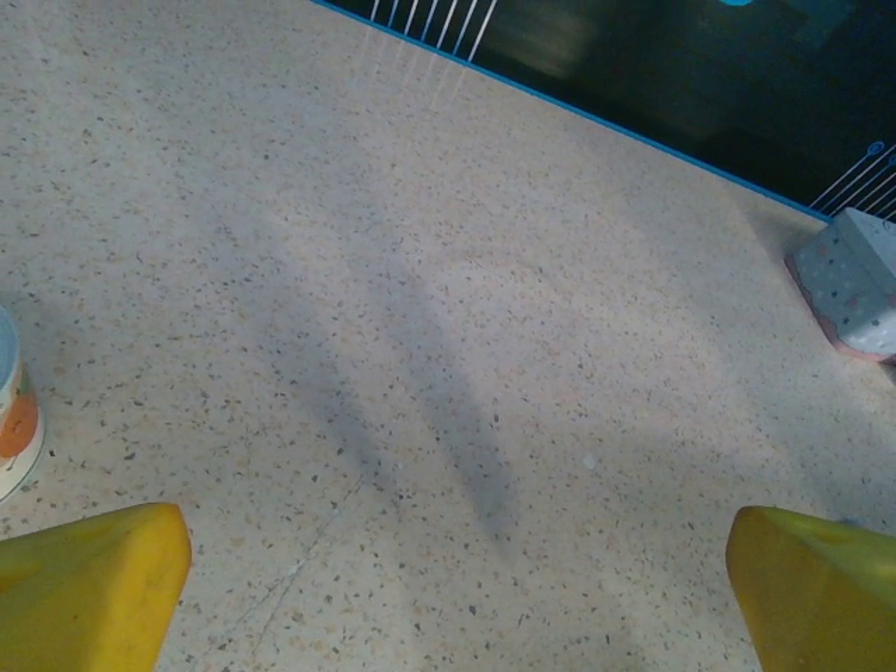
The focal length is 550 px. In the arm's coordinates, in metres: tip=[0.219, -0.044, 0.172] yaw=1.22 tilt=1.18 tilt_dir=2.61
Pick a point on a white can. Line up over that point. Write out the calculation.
White can: at (20, 412)
Going straight down, the gripper lands at: (290, 660)
Error right in the image ≈ -0.115 m
Error up in the image ≈ 0.065 m
Image right, in the arm's axes = (cos(yaw), sin(yaw)) = (cos(1.22), sin(1.22)) = (0.344, 0.939)
Image up, in the arm's axes = (-sin(yaw), cos(yaw)) = (-0.939, 0.344)
Move = error right × image right + error up × image up = -0.115 × (0.344, 0.939) + 0.065 × (-0.939, 0.344) = (-0.101, -0.086) m
Goal = tip + move = (0.219, -0.044) + (-0.101, -0.086) = (0.118, -0.130) m
Length of the move = √((-0.101)² + (-0.086)²) = 0.133 m
Lined up already (within 0.02 m)? 0.133 ≥ 0.02, so no
